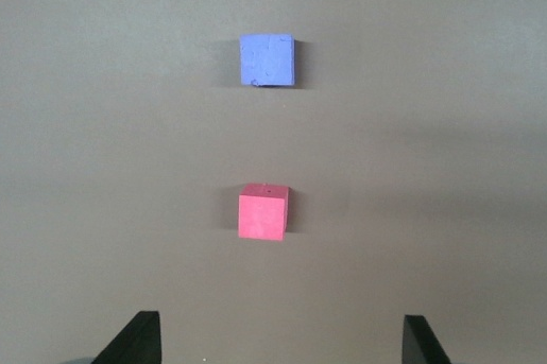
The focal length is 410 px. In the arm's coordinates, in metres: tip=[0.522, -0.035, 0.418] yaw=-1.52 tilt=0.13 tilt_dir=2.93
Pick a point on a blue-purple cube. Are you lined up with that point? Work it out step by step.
Blue-purple cube: at (268, 61)
Going straight down, the gripper lands at: (310, 163)
Offset right in the picture ≈ -0.048 m
Offset up in the picture ≈ 0.136 m
Picture right, in the arm's axes = (cos(yaw), sin(yaw)) = (cos(-1.52), sin(-1.52)) = (0.051, -0.999)
Picture up, in the arm's axes = (-sin(yaw), cos(yaw)) = (0.999, 0.051)
Move = offset right × picture right + offset up × picture up = -0.048 × (0.051, -0.999) + 0.136 × (0.999, 0.051) = (0.133, 0.055) m
Target = tip + move = (0.522, -0.035) + (0.133, 0.055) = (0.655, 0.020) m
Length of the move = √(0.133² + 0.055²) = 0.144 m
Lined up (within 0.02 m)? 0.144 ≥ 0.02, so no
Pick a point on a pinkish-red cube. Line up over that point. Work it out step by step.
Pinkish-red cube: at (263, 213)
Going straight down, the gripper lands at: (310, 163)
Offset right in the picture ≈ -0.061 m
Offset up in the picture ≈ -0.058 m
Picture right, in the arm's axes = (cos(yaw), sin(yaw)) = (cos(-1.52), sin(-1.52)) = (0.051, -0.999)
Picture up, in the arm's axes = (-sin(yaw), cos(yaw)) = (0.999, 0.051)
Move = offset right × picture right + offset up × picture up = -0.061 × (0.051, -0.999) + (-0.058) × (0.999, 0.051) = (-0.061, 0.058) m
Target = tip + move = (0.522, -0.035) + (-0.061, 0.058) = (0.461, 0.023) m
Length of the move = √((-0.061)² + 0.058²) = 0.084 m
Lined up already (within 0.02 m)? 0.084 ≥ 0.02, so no
